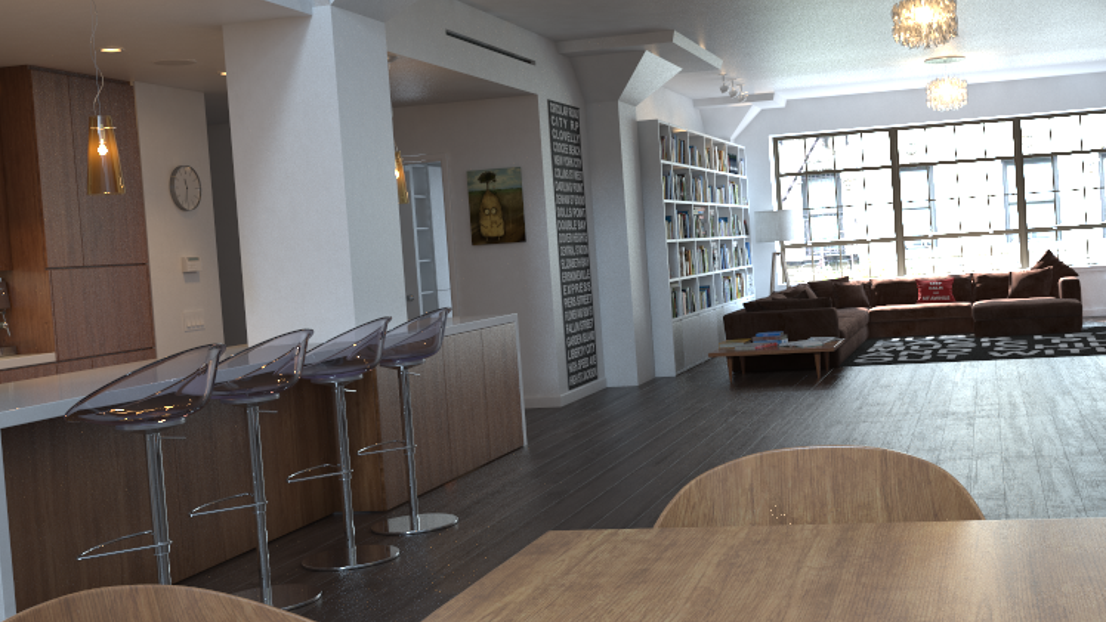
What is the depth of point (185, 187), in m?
8.72
